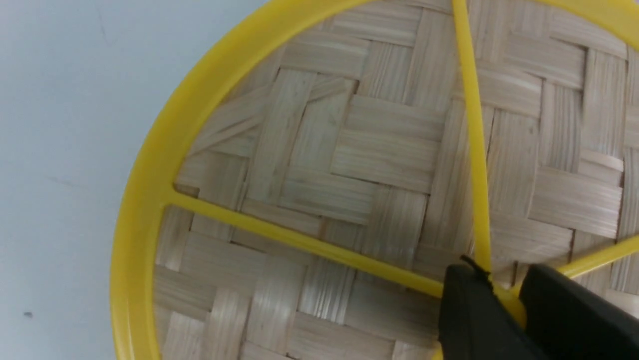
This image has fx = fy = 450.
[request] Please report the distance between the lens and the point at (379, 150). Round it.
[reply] Around 14 cm
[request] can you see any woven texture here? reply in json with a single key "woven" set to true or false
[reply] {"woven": true}
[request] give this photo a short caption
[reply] a yellow ring with thin spokes lies over a woven, straw-coloured surface.
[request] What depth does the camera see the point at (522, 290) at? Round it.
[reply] Around 11 cm
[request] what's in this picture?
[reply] a close-up of a woven, light brown surface with a round yellow frame on it, next to a pale plain surface, with dark gripper fingers at the bottom right.
